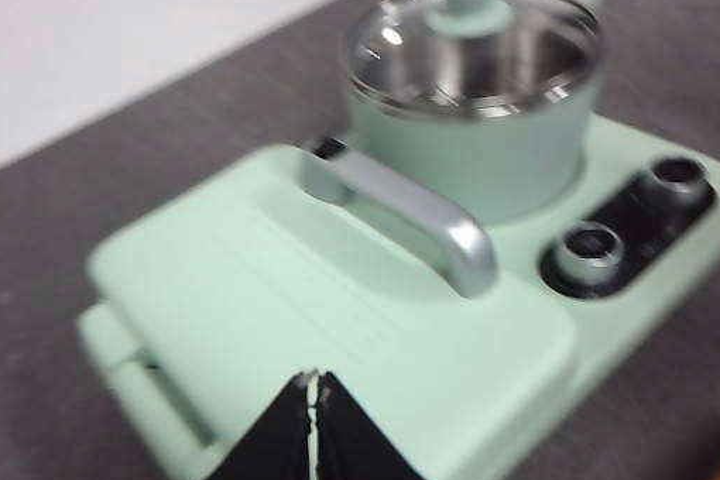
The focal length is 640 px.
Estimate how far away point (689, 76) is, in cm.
57.7
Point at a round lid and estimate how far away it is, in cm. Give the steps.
Pixel: (482, 48)
Endpoints: (345, 39), (599, 39)
Apparent size = 599 - 345 = 254 px
True size ≈ 15.4 cm
Distance from the camera = focal length × true size / apparent size = 640 × 15.4 / 254 = 38.8 cm
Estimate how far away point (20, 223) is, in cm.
58.5
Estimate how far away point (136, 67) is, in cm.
71.4
